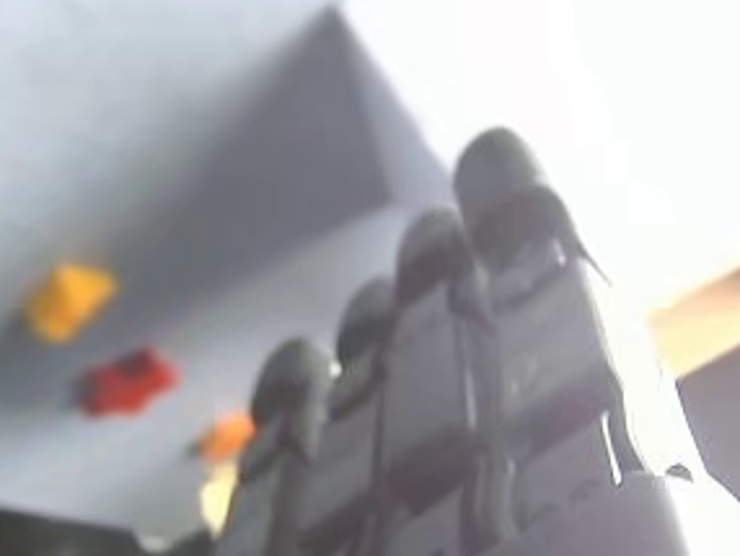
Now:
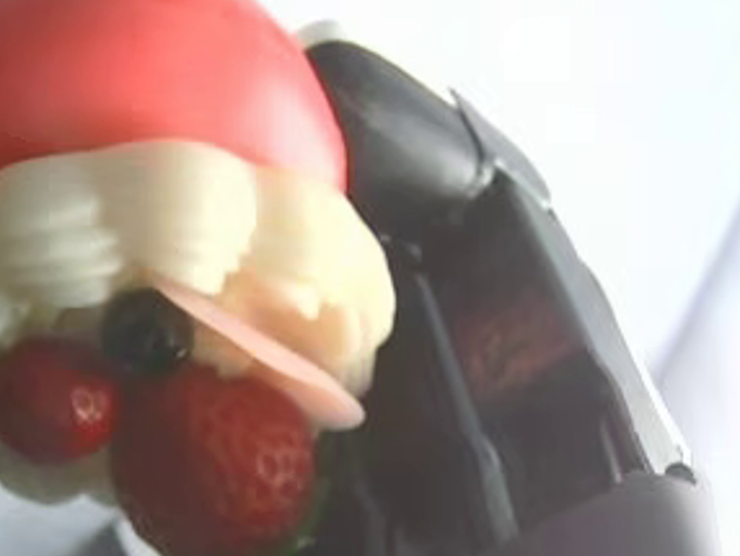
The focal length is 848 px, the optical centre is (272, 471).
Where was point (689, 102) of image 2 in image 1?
out of view
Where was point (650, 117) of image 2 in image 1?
out of view
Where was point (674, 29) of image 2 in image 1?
out of view
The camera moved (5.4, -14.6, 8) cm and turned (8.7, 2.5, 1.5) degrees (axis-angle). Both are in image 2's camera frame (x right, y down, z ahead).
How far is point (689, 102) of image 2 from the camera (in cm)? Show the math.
In image 1: out of view, so can't triangulate
Estimated depth ≈ 24.5 cm
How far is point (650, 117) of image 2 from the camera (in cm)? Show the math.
In image 1: out of view, so can't triangulate
Estimated depth ≈ 24.1 cm
